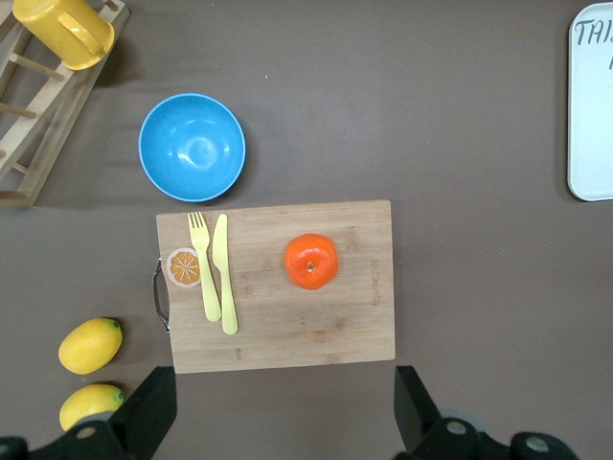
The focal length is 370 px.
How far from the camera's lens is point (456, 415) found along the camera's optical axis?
57.3 centimetres

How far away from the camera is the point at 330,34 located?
50.5cm

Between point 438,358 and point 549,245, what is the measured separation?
9.32 inches

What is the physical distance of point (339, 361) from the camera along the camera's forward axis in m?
0.550

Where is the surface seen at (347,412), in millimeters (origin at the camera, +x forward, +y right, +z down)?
(576, 59, 278)

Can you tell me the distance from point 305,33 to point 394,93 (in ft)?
0.483

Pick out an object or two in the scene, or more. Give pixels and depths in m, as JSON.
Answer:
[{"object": "board", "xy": [278, 326], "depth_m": 0.542}, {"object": "orange", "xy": [311, 261], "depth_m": 0.473}]

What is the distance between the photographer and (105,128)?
51.5 cm

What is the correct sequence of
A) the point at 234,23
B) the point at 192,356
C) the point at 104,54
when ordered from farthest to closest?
1. the point at 192,356
2. the point at 234,23
3. the point at 104,54

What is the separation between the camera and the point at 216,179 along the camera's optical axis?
500 mm

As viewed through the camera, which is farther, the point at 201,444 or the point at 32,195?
the point at 201,444

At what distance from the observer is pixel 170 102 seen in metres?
0.461

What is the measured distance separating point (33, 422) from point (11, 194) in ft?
1.154

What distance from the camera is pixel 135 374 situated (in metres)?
0.562

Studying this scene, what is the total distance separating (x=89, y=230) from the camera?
53.3 centimetres

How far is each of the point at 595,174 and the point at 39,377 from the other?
878 mm

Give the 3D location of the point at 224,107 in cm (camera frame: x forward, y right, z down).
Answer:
(46.2, -10.6, -15.7)

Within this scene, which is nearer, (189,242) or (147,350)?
(189,242)
